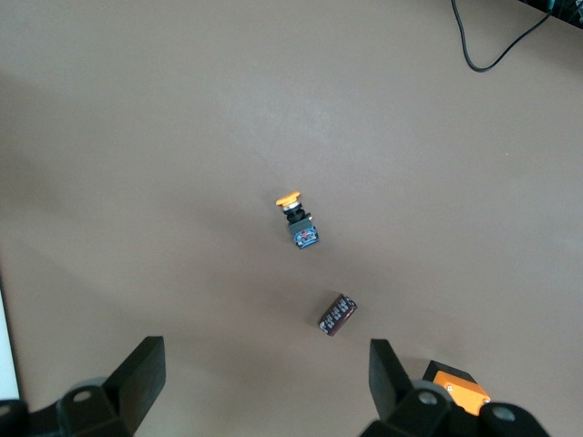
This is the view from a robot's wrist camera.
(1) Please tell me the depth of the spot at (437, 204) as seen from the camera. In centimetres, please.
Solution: 53.5 centimetres
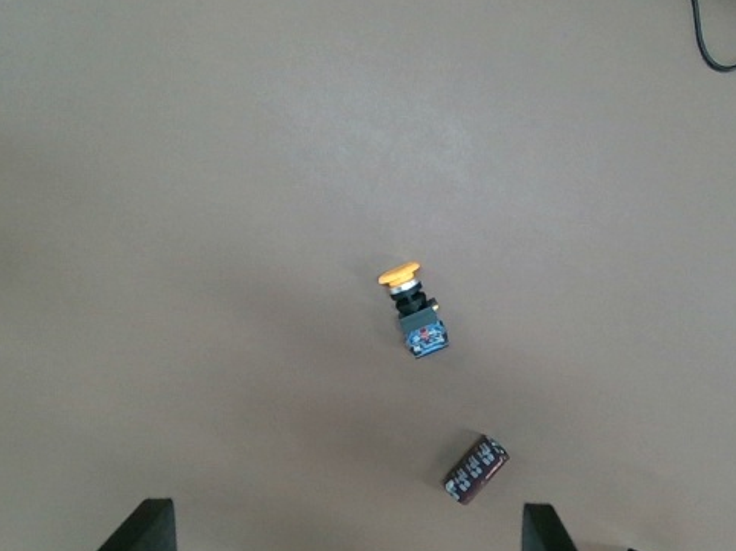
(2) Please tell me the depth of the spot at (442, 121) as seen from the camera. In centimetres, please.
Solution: 52.7 centimetres
